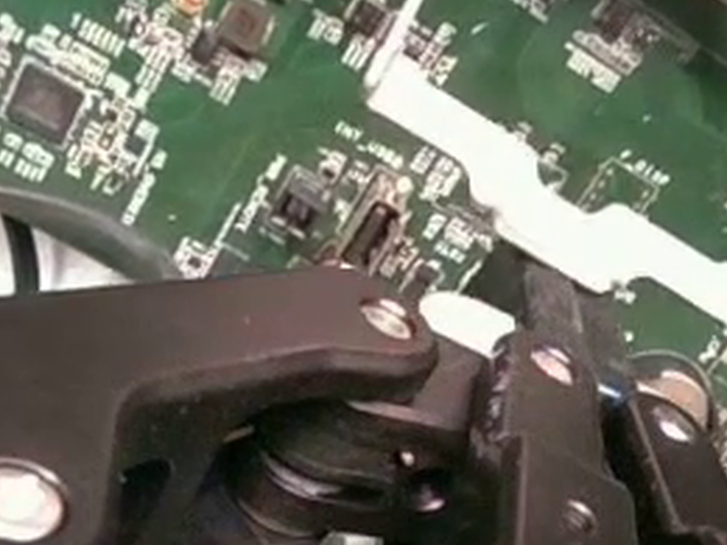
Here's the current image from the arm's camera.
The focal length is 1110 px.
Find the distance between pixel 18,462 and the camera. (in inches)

2.9 in.

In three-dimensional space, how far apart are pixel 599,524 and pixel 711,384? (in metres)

0.128 m.

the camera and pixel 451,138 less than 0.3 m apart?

Yes.

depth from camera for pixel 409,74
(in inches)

7.6 in.

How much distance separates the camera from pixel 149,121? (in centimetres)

20.0 cm.

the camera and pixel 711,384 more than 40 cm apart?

No.

